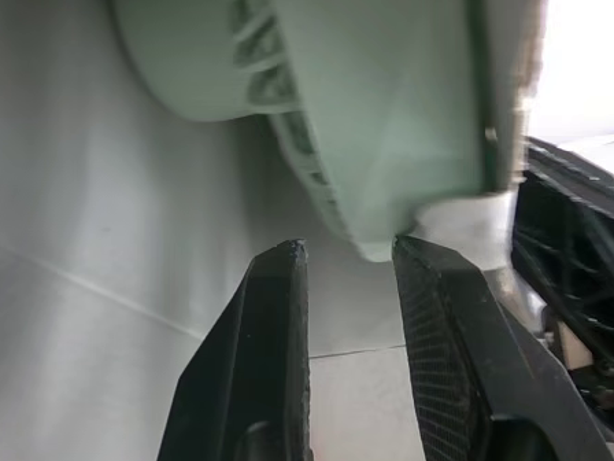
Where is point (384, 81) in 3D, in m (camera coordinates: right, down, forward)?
(0.011, -0.020, 0.074)

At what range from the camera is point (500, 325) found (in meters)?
0.067

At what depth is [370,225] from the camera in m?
0.097

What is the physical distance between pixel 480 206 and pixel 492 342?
0.097ft

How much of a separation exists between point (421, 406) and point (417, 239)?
2.7cm

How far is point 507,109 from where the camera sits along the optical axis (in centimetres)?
7.0

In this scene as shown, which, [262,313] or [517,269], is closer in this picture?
[262,313]

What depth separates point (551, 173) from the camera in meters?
0.107

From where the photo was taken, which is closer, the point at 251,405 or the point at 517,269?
the point at 251,405

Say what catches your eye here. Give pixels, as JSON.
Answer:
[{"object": "pale green fan", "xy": [335, 76]}]

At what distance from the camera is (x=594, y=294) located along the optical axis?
0.374ft

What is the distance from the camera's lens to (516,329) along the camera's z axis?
0.066 m

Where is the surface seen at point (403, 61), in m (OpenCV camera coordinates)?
(0.013, -0.023, 0.072)

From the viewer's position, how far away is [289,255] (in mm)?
79

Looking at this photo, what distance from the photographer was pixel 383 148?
0.270ft

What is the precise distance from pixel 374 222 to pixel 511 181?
0.025 meters

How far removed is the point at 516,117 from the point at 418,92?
0.013 m
